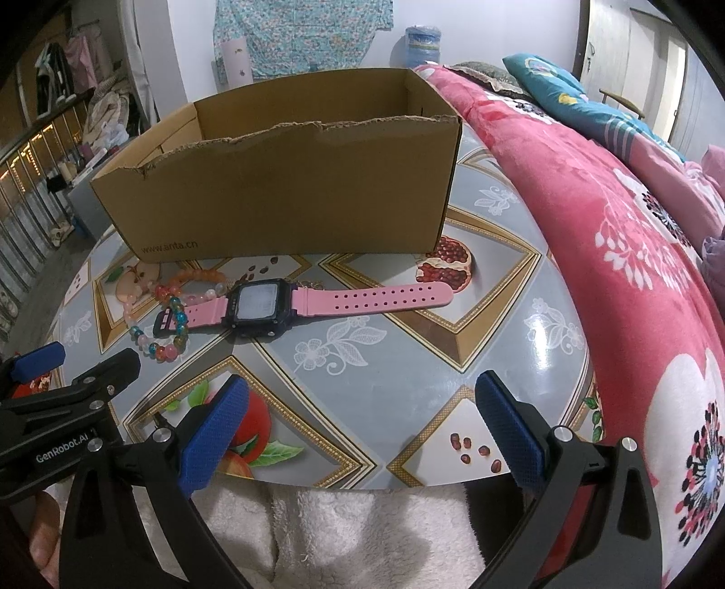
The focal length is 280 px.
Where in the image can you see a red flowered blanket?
(635, 236)

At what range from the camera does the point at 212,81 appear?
1.400 m

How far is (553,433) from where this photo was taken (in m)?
0.061

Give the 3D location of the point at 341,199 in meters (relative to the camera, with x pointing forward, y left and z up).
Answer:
(0.178, 0.012, 0.067)

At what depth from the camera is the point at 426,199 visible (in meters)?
0.176

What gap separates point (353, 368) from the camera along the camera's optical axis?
167 mm

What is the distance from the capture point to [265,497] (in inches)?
4.84

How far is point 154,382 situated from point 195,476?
0.148 m

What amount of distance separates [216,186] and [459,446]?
8.91 inches

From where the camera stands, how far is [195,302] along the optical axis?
0.194 m

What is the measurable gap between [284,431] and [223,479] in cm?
5.3

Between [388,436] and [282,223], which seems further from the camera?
[282,223]

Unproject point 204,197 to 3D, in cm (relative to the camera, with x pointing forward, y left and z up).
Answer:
(17.1, 11.3, 7.4)

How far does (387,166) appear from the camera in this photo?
0.156m

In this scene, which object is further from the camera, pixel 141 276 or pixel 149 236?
pixel 141 276

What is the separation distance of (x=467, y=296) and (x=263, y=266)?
0.533 ft

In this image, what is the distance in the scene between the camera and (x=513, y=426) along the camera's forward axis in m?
0.074

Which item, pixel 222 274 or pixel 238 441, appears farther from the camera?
pixel 222 274
